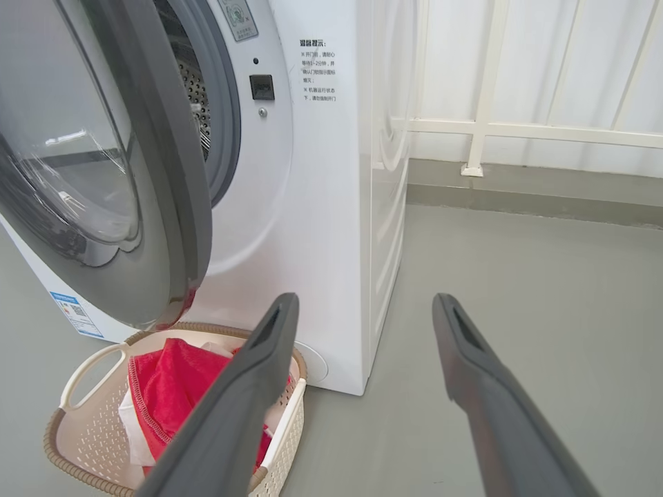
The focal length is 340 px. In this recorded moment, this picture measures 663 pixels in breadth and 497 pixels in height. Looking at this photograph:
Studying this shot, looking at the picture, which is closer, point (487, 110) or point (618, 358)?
point (618, 358)

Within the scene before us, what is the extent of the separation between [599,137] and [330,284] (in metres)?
1.037

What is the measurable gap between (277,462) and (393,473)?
0.558ft

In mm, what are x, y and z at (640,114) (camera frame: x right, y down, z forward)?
(939, -410, 939)

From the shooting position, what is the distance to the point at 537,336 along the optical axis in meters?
0.599

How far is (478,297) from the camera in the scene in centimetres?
69.7

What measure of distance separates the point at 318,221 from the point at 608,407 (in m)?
0.522

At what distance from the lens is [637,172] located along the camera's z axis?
106.4cm

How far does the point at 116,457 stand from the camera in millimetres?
453

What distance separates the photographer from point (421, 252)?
85.3 cm

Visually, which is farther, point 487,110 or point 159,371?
point 487,110

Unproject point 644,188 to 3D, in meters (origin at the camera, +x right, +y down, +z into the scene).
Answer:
(0.990, -0.190, 0.985)

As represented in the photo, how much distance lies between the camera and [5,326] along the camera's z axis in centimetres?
76.0

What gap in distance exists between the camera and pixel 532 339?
595 millimetres

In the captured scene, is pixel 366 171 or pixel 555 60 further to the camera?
pixel 555 60

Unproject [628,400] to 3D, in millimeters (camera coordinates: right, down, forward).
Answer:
(456, 235, 477)

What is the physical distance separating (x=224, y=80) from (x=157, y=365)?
0.310 m

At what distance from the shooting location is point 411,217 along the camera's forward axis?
0.997m

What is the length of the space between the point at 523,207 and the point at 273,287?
89.1 centimetres

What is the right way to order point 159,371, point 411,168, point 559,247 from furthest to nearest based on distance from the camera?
point 411,168 > point 559,247 > point 159,371

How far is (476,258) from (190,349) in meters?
0.665

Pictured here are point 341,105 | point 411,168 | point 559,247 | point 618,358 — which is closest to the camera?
point 341,105

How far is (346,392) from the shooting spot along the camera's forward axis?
517mm
